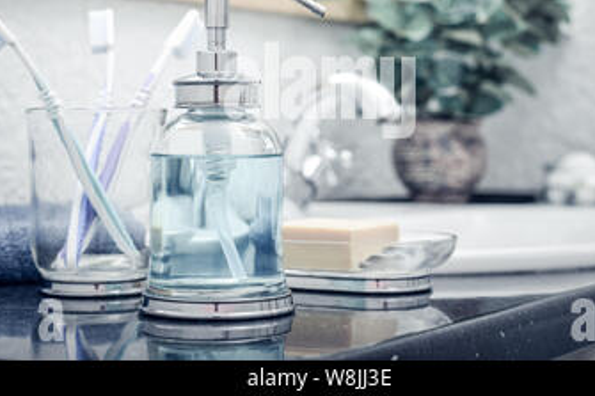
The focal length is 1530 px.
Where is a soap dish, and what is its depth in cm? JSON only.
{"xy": [386, 267], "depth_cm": 94.0}
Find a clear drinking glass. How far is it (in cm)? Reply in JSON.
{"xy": [71, 212], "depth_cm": 90.3}
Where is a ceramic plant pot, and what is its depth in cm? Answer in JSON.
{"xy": [441, 160], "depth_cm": 152.2}
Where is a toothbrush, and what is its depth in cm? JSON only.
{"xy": [52, 105], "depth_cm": 89.0}
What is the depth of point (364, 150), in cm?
163.6
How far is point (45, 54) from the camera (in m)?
1.183
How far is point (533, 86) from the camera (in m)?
1.770
